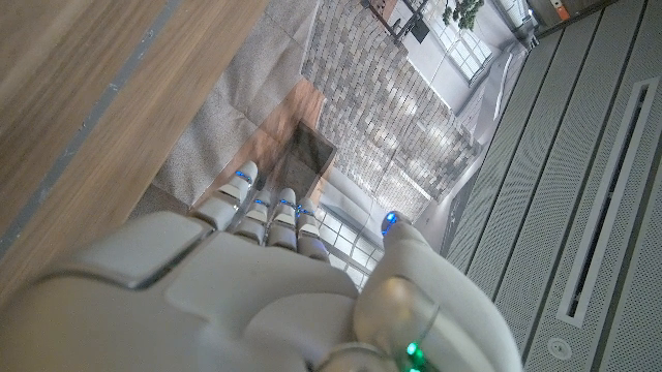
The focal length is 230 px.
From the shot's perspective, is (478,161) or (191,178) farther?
(478,161)

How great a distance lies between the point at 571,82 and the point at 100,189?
2303 mm

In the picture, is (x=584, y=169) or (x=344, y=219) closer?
(x=344, y=219)

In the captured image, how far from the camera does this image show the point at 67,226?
28.9cm

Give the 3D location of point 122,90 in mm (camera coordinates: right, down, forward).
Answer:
(-216, -99, 243)

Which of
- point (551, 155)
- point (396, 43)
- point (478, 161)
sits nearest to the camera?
point (396, 43)

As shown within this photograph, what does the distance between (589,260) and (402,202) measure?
1.027 m

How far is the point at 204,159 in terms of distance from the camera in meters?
0.502

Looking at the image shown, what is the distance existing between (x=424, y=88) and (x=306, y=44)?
0.400 metres

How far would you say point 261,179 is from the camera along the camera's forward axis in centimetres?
54.9

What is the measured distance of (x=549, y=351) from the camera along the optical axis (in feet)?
3.221

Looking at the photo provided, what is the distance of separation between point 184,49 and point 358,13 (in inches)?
20.70

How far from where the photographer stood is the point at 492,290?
1.277m

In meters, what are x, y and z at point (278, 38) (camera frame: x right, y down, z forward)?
(-0.115, -0.343, 0.556)

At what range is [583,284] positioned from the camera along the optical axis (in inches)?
39.50

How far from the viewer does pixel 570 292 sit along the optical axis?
101.5 cm

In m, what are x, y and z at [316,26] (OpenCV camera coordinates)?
(-0.027, -0.399, 0.597)

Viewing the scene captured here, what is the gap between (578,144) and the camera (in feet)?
4.196

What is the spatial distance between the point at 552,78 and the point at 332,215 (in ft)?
6.580

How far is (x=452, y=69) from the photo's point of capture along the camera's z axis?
79.0 centimetres

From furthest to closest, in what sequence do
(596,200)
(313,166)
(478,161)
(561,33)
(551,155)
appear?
(561,33) > (551,155) > (596,200) > (478,161) > (313,166)

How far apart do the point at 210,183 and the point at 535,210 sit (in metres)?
1.641

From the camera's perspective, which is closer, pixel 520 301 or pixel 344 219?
pixel 344 219
